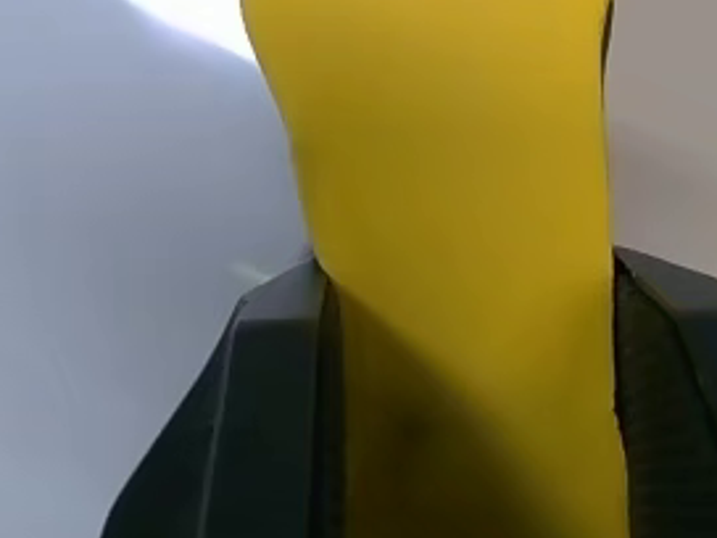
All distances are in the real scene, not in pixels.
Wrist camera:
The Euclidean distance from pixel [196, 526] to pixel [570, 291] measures 4 centimetres.
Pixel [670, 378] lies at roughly 8 centimetres from the camera.
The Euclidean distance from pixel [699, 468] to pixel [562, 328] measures 2 centimetres.
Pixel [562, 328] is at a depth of 9 centimetres.
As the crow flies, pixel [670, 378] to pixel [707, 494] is 1 centimetre.
